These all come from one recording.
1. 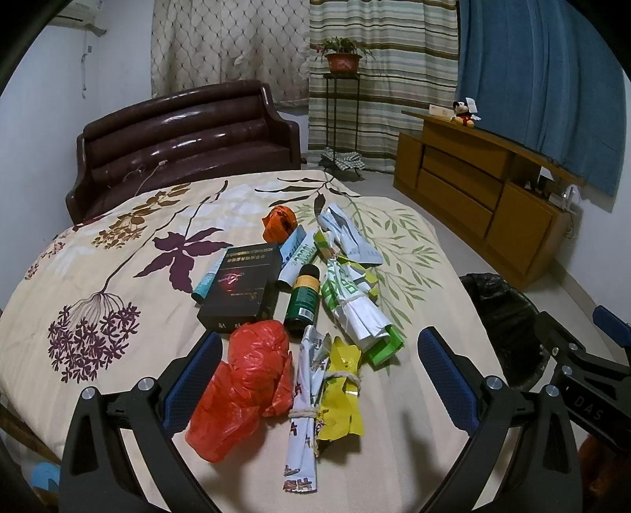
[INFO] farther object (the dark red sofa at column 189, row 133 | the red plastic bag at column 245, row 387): the dark red sofa
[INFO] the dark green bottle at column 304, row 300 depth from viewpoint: 192mm
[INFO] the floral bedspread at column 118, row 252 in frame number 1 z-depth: 276mm
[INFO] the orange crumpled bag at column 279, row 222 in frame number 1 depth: 265mm
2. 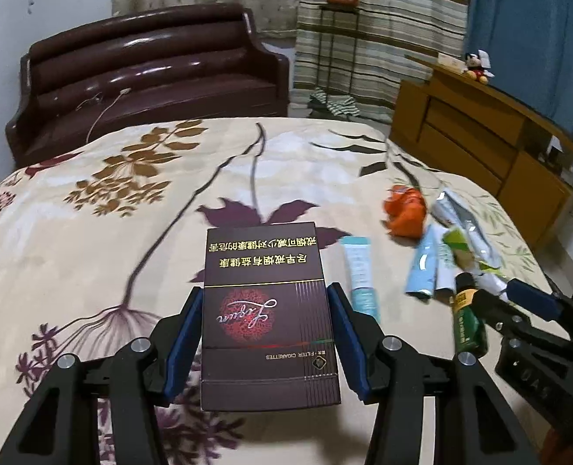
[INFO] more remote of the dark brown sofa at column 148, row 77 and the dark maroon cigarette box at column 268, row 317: the dark brown sofa
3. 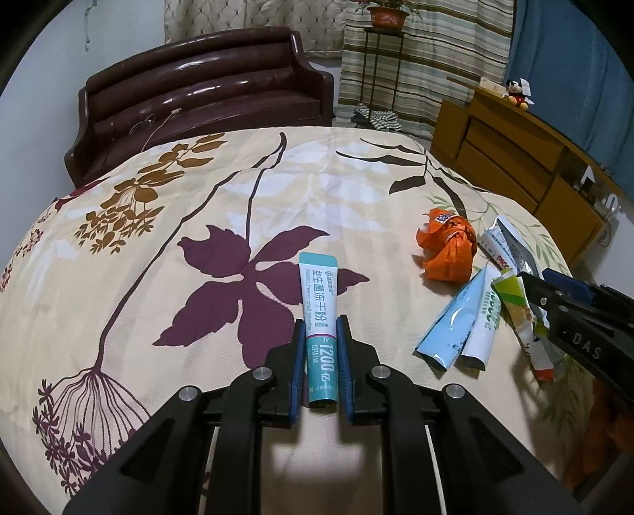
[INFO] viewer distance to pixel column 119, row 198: 207mm
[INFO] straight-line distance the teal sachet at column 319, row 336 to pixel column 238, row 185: 166mm
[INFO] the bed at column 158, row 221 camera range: 183mm
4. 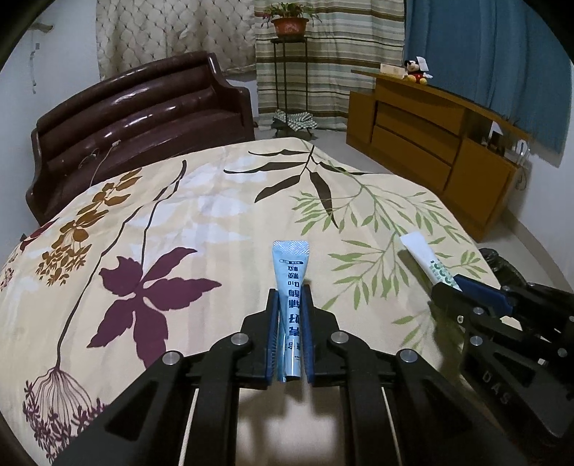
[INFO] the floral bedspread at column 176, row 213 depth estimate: 228mm
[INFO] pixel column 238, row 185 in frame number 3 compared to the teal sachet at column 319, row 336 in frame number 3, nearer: the teal sachet at column 319, row 336 in frame number 3
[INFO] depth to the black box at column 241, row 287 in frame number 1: 194mm
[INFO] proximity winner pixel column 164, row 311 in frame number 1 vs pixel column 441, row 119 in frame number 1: pixel column 164, row 311 in frame number 1
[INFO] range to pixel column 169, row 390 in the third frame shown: 99mm
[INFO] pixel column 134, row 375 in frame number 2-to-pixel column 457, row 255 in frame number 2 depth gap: 155mm
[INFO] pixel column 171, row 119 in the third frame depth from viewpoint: 1210mm
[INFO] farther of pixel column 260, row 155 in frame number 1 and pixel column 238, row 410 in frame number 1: pixel column 260, row 155 in frame number 1
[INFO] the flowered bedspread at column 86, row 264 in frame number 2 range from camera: 180mm
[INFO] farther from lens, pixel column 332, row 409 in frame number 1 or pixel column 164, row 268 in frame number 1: pixel column 164, row 268 in frame number 1
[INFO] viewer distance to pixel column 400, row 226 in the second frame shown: 225mm
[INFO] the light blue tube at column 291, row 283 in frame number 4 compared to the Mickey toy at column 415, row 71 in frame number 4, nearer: the light blue tube
